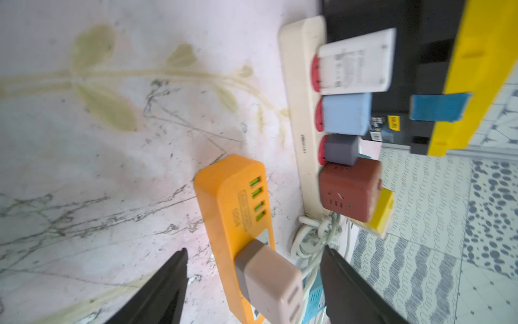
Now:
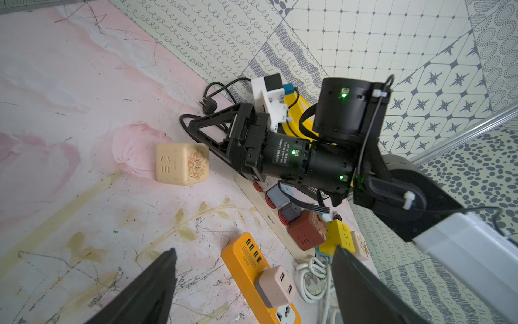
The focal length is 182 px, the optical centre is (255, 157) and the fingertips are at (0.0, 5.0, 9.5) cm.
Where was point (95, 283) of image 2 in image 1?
out of view
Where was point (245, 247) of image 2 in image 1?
[245, 191]
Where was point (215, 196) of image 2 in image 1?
[224, 48]
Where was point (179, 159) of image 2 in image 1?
out of view
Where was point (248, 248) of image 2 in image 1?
[249, 194]
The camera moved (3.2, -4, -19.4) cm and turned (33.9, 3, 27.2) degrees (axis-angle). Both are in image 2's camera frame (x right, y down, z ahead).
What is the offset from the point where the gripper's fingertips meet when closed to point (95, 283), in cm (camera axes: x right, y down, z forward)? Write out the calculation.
Match in image 1: out of view, so can't triangulate
Depth: about 18.2 cm
Right of the camera: about -16.0 cm
Down from the camera: about 11.9 cm
From the fingertips = (right, down, depth) - fingertips = (-16.0, 11.9, 18.2) - (0.0, 5.0, 9.5) = (-16.0, 6.9, 8.7) cm
Between the fingers? no
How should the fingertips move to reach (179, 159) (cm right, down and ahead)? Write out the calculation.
Match in image 1: out of view, so can't triangulate
Depth: about 25.5 cm
Right of the camera = (x - centre x) * depth / focal length = (179 - 255) * 25.5 / 182 = -10.6 cm
Down from the camera = (y - centre y) * depth / focal length = (159 - 157) * 25.5 / 182 = 0.3 cm
From the fingertips = (right, down, depth) - fingertips = (-10.6, 0.3, 25.5) - (0.0, 5.0, 9.5) = (-10.6, -4.7, 16.0) cm
Between the fingers? no
